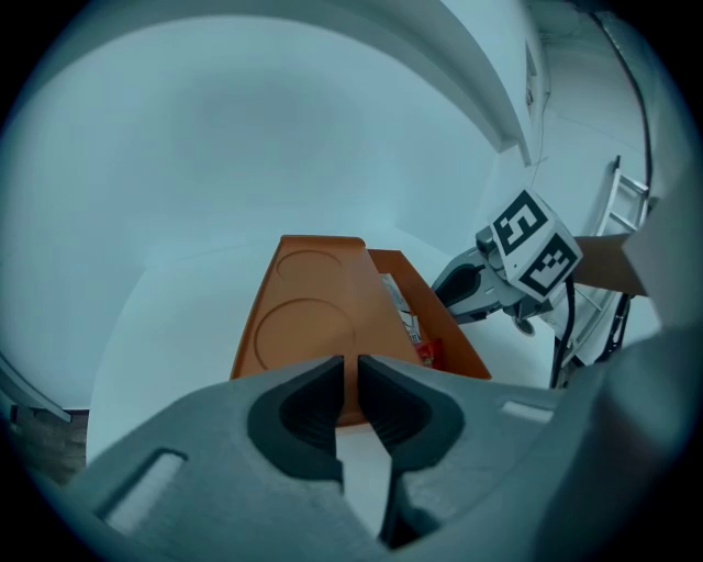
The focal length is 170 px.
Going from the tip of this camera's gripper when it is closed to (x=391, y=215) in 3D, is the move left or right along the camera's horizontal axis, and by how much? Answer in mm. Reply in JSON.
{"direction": "right", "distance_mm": 143}

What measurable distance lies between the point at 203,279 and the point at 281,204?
25.8 cm

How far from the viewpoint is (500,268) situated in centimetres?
14.8

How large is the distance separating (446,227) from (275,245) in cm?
88.5

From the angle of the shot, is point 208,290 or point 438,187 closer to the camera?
point 208,290

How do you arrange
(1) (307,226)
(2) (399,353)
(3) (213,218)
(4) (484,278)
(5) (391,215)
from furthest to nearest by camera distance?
1. (5) (391,215)
2. (1) (307,226)
3. (3) (213,218)
4. (4) (484,278)
5. (2) (399,353)

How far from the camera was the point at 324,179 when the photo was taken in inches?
16.00

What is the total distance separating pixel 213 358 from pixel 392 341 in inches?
9.61

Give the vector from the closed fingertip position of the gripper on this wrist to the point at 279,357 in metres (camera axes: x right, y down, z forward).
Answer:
(-0.064, 0.006, 0.005)

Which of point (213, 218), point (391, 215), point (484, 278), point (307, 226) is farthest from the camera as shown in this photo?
point (391, 215)

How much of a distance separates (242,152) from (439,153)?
2.289 ft

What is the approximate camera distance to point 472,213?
93.7cm

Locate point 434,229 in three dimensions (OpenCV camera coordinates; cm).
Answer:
(43.3, -26.4, 80.2)

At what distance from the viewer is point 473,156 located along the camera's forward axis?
0.641m

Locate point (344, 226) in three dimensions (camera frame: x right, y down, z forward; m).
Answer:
(-0.025, -0.175, 0.530)

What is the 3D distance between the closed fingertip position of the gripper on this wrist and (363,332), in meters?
0.029

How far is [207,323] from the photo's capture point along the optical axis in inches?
8.52

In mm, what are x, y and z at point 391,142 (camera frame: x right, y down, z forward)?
(124, -433, 425)

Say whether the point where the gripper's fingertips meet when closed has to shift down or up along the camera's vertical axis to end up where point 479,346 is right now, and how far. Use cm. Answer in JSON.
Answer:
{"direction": "down", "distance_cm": 8.1}

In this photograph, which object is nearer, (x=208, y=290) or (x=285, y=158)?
(x=208, y=290)

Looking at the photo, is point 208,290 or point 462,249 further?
point 462,249

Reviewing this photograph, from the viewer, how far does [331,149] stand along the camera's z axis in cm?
36.4

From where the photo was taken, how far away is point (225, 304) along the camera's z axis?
252 millimetres

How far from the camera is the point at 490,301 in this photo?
6.10 inches

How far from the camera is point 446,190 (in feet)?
2.235

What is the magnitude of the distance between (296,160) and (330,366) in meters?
0.444

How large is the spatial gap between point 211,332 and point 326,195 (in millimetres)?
422
